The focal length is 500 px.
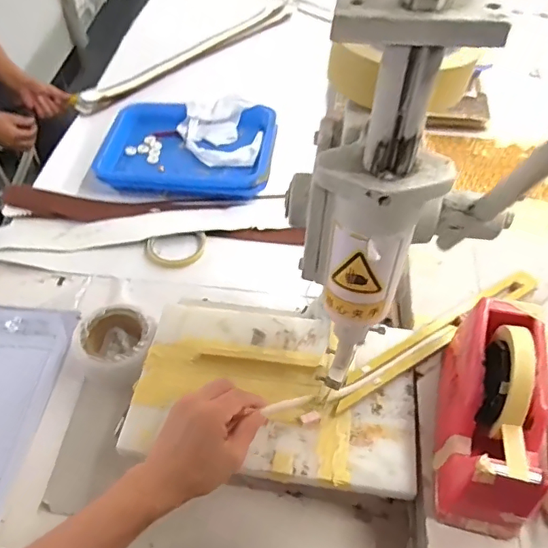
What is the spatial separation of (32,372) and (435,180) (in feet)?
1.69

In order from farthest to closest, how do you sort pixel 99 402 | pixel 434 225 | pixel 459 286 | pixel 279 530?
pixel 459 286
pixel 99 402
pixel 279 530
pixel 434 225

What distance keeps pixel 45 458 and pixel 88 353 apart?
0.13 m

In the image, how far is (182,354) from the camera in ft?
1.83

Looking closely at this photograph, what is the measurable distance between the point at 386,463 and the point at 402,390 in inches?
3.41

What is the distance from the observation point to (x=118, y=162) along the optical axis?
0.85 m

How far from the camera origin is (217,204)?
0.81m

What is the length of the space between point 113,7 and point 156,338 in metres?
2.49

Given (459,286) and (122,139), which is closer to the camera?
(459,286)

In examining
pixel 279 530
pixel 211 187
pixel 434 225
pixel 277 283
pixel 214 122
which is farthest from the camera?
pixel 214 122

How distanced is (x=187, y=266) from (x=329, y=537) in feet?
1.37

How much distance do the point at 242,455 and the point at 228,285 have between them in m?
0.31

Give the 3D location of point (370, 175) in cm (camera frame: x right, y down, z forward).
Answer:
(5.9, -5.8, 33.6)

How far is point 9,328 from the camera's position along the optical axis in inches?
25.26

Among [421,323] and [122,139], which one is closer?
[421,323]

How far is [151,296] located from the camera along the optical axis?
0.69 meters

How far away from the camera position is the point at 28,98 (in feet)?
4.15

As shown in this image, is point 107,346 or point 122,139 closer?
point 107,346

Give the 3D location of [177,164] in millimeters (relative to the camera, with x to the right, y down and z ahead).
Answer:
(-162, -171, 862)

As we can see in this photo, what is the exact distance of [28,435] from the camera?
1.784ft

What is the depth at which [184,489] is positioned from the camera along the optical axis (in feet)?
1.36

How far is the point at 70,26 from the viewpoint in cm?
221.3

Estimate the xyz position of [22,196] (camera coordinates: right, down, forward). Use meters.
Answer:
(-0.386, -0.113, 0.778)
